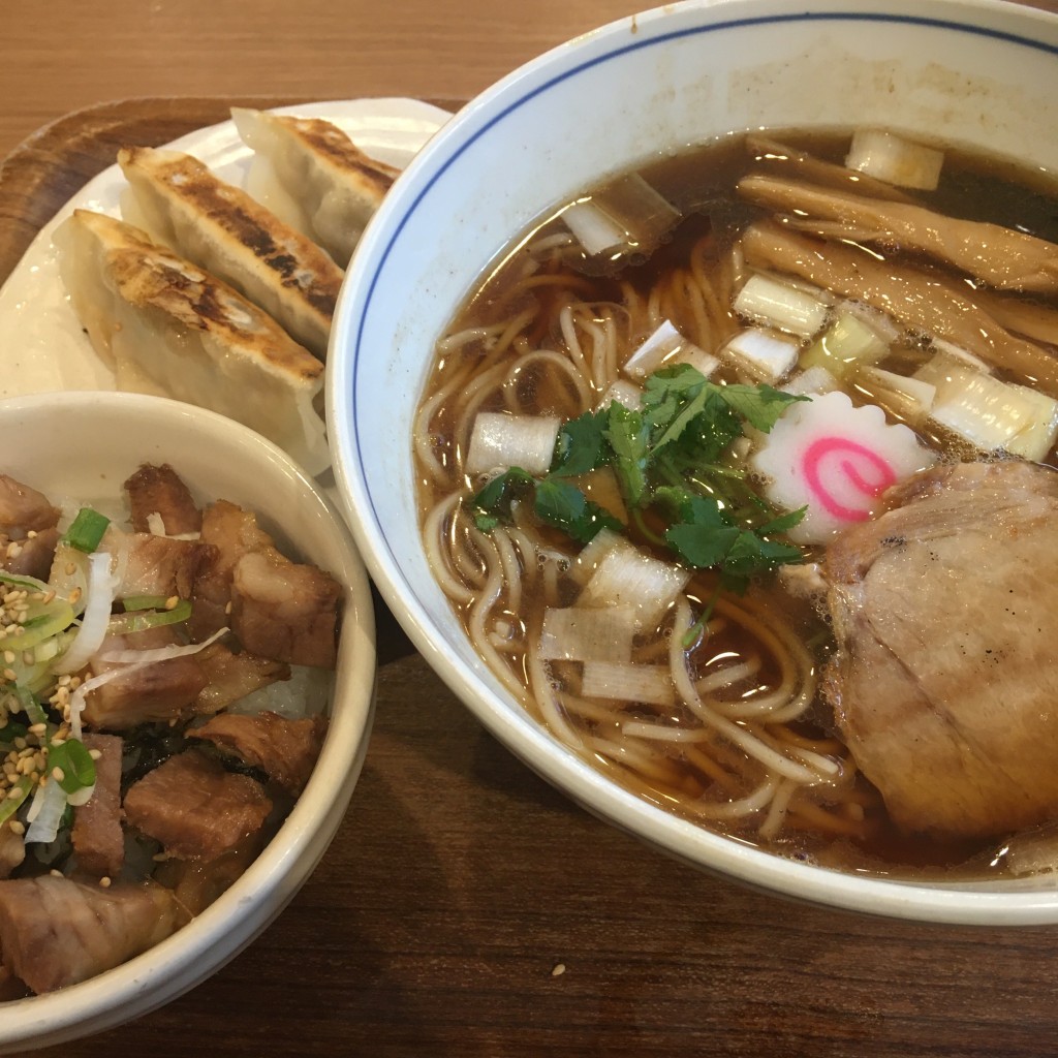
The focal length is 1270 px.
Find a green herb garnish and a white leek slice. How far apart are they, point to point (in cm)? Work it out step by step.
Green herb garnish: pixel (665, 475), depth ≈ 29.1 cm
White leek slice: pixel (92, 615), depth ≈ 27.6 cm
Difference in the image plane ≈ 13.0 cm
Depth difference = 29.1 - 27.6 = 1.5 cm
Straight-line distance = sqrt(difference in the image plane^2 + depth difference^2) = sqrt(13.0^2 + 1.5^2) = 13.1 cm
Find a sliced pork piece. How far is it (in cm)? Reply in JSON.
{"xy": [195, 806], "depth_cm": 25.8}
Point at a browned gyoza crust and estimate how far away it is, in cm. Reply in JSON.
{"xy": [236, 240], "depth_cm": 34.8}
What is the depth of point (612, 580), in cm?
28.5
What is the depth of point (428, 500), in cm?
29.4
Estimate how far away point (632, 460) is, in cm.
28.8
